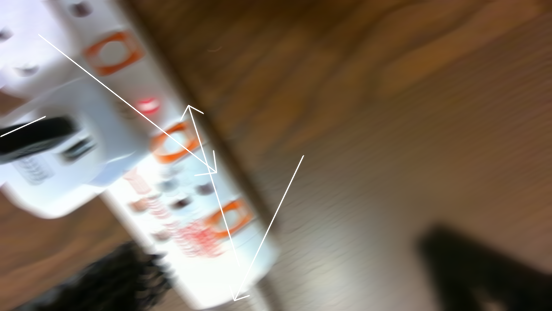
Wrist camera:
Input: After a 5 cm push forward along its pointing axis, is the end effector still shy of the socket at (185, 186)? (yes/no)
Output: Yes
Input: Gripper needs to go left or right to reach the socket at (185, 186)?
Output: left
